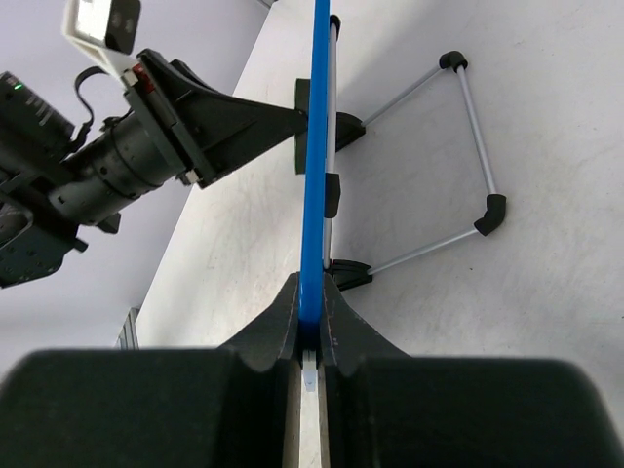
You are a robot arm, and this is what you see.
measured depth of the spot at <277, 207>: 45 centimetres
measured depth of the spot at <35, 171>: 28 centimetres
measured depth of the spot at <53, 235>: 31 centimetres
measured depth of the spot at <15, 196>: 29 centimetres
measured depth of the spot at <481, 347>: 21 centimetres
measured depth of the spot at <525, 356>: 19 centimetres
